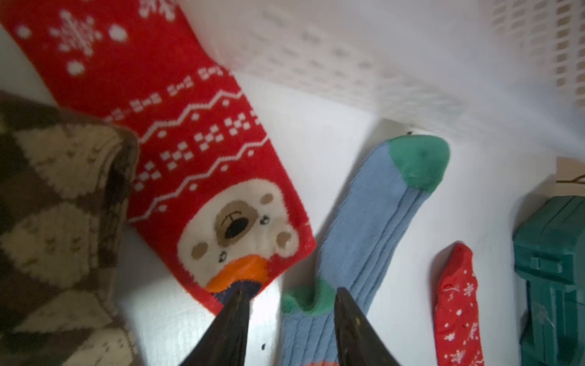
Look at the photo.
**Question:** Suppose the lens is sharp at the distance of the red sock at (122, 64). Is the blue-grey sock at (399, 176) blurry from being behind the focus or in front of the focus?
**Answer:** behind the focus

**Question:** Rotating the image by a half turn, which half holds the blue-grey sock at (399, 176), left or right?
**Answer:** left

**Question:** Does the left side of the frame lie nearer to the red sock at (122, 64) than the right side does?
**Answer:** yes

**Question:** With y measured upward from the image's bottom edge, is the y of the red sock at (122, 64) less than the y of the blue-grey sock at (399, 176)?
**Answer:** no

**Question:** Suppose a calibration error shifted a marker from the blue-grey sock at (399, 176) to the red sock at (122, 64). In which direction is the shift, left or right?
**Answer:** left

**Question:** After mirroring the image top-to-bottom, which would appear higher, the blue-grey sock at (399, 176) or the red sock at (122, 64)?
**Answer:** the blue-grey sock

